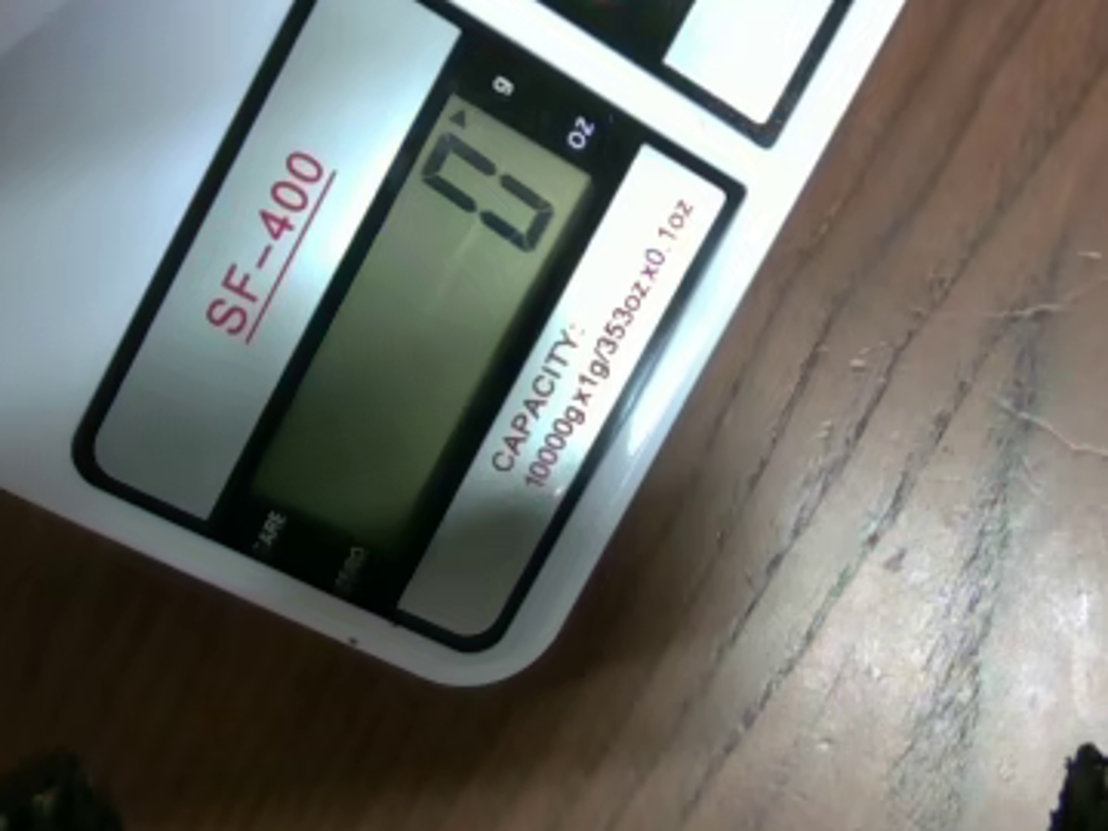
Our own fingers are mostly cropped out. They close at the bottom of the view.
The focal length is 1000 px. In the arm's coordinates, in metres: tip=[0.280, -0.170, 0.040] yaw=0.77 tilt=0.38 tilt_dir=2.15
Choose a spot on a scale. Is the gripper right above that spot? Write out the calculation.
Scale: at (281, 278)
Going straight down, the gripper lands at: (557, 670)
Gap right in the picture ≈ -0.034 m
Gap up in the picture ≈ 0.054 m
Picture right, in the arm's axes = (cos(yaw), sin(yaw)) = (cos(0.77), sin(0.77)) = (0.718, 0.696)
Picture up, in the arm's axes = (-sin(yaw), cos(yaw)) = (-0.696, 0.718)
Move = gap right × picture right + gap up × picture up = -0.034 × (0.718, 0.696) + 0.054 × (-0.696, 0.718) = (-0.062, 0.015) m
New position = tip + move = (0.280, -0.170) + (-0.062, 0.015) = (0.218, -0.155) m
Distance to move = √((-0.062)² + 0.015²) = 0.064 m
Lined up (within 0.02 m)? 0.064 ≥ 0.02, so no
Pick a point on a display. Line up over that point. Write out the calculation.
Display: at (493, 195)
Going straight down, the gripper lands at: (557, 670)
Gap right in the picture ≈ -0.009 m
Gap up in the picture ≈ 0.064 m
Picture right, in the arm's axes = (cos(yaw), sin(yaw)) = (cos(0.77), sin(0.77)) = (0.718, 0.696)
Picture up, in the arm's axes = (-sin(yaw), cos(yaw)) = (-0.696, 0.718)
Move = gap right × picture right + gap up × picture up = -0.009 × (0.718, 0.696) + 0.064 × (-0.696, 0.718) = (-0.051, 0.040) m
New position = tip + move = (0.280, -0.170) + (-0.051, 0.040) = (0.229, -0.130) m
Distance to move = √((-0.051)² + 0.040²) = 0.065 m
Lined up before the move (within 0.02 m)? 0.065 ≥ 0.02, so no
